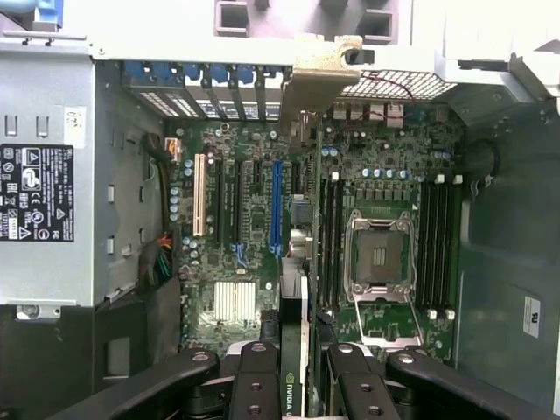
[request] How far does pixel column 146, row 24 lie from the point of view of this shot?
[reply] about 37.8 cm
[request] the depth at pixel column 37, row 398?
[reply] about 23.1 cm
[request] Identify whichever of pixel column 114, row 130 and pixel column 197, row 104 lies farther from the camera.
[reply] pixel column 197, row 104
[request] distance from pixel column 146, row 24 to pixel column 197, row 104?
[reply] about 14.8 cm
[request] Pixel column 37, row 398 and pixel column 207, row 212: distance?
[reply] about 20.9 cm
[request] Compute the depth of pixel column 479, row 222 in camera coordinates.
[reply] about 35.5 cm
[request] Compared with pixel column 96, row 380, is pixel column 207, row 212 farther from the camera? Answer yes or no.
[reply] yes
